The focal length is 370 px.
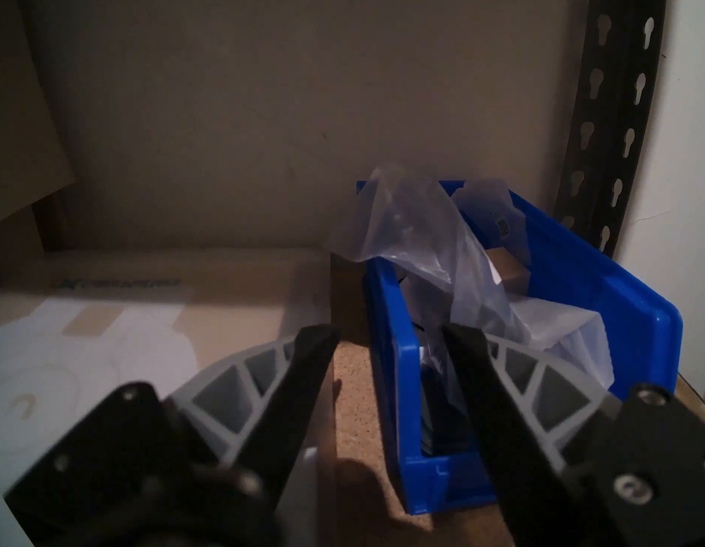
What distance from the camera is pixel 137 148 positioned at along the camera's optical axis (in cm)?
27.5

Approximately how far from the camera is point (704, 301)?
32.9 centimetres

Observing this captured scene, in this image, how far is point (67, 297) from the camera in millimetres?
180

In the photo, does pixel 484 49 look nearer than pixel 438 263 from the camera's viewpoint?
No

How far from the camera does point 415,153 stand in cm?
26.7

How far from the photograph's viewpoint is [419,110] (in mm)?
251

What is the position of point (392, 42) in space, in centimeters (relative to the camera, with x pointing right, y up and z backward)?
(2.5, 15.8, -22.9)

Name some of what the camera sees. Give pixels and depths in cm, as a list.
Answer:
- bags (410,228): 12.7 cm

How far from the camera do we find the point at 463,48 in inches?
8.96

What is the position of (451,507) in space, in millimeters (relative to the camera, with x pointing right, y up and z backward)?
(34, -84, -124)

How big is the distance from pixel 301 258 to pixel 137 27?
0.208m

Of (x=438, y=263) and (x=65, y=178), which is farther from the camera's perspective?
(x=65, y=178)

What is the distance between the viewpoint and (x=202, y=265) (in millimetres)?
212

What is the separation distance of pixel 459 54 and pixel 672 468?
0.860 ft

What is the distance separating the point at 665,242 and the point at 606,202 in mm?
120

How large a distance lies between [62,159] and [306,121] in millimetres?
178

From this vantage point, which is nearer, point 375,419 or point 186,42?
point 375,419

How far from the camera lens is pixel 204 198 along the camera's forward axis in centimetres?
29.5
